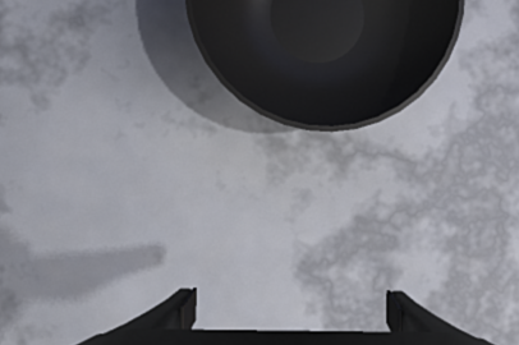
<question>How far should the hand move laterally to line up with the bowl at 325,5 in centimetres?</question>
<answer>Right: 2.1 cm</answer>
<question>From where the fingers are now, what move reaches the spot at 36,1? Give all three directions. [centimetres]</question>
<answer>Left: 15.7 cm; up: 13.7 cm; forward: 13.4 cm</answer>
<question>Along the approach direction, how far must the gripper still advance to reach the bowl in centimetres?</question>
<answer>14.2 cm</answer>
